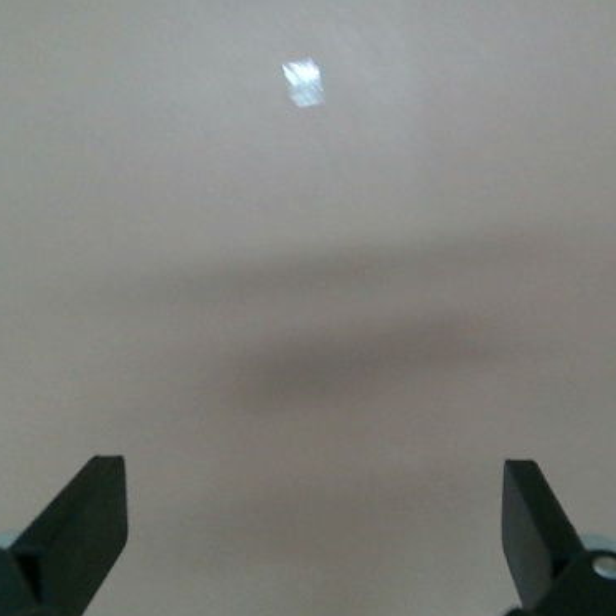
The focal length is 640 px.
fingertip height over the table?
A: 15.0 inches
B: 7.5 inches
A
